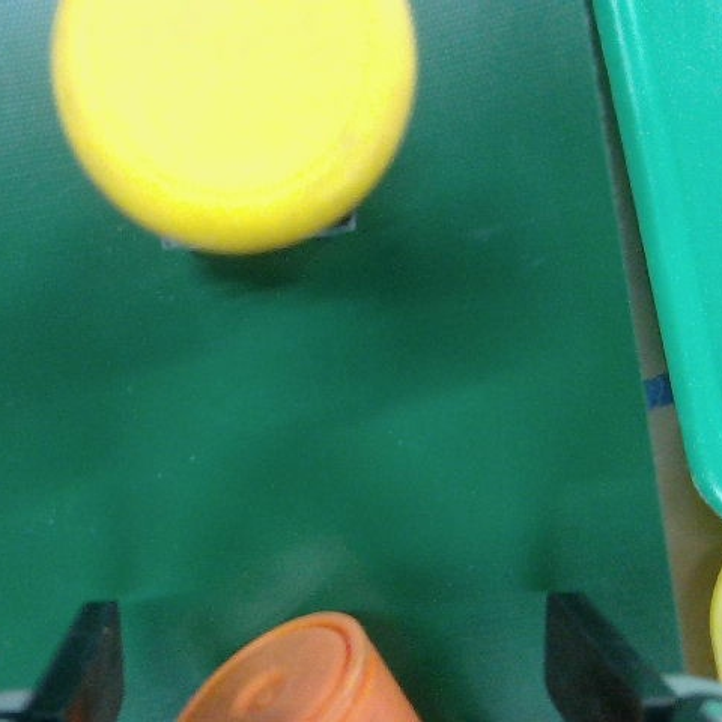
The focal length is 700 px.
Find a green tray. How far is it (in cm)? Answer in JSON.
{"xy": [680, 56], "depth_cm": 19.9}
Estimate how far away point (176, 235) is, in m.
0.098
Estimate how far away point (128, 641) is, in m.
0.151
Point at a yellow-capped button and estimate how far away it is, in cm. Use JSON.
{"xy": [238, 124], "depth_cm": 9.2}
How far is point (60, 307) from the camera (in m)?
0.143
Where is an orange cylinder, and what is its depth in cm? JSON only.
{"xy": [315, 668], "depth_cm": 13.2}
